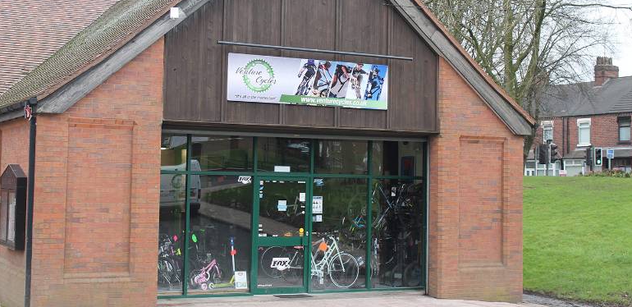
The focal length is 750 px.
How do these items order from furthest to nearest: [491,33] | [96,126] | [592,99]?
[592,99]
[491,33]
[96,126]

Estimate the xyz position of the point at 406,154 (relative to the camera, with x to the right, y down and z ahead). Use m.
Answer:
(1.70, 0.02, 14.10)

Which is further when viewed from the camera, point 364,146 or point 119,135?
point 364,146

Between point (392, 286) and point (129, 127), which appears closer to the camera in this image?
point (129, 127)

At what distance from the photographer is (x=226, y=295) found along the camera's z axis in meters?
12.6

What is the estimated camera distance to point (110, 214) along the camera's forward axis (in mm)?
11207

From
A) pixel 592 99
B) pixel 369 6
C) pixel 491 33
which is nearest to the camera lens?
pixel 369 6

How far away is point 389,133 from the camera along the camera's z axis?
13513 millimetres

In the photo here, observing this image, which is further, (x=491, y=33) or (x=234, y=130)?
(x=491, y=33)

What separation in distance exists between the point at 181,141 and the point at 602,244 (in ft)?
40.6

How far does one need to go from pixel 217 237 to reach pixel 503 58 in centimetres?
1420

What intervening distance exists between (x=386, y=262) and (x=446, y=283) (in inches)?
47.3

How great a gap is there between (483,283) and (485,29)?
32.4 ft

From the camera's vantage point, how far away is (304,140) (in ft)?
43.7

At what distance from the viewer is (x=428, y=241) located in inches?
545

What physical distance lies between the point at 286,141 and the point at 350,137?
1.21 m

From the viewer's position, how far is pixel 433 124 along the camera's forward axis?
1355 cm

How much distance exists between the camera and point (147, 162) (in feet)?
37.4

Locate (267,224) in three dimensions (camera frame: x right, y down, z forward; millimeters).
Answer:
(-832, 1230, 12999)

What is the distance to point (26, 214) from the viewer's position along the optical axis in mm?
10960

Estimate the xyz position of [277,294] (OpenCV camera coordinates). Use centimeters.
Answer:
(-66, 244, 1299)

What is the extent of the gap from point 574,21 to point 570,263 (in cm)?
752

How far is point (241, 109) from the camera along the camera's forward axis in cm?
1210
